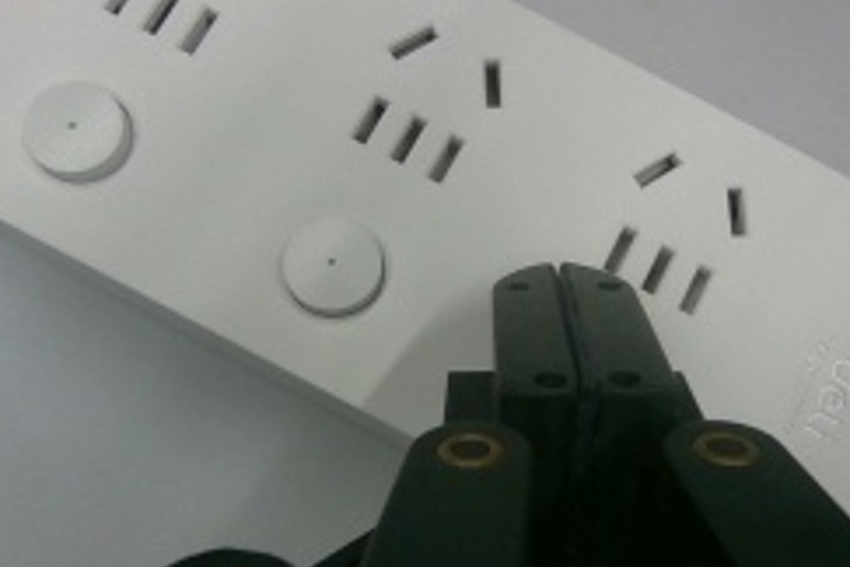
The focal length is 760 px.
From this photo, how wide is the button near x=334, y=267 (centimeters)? About 1.4 cm.
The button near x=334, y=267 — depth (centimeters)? About 10.8 cm.
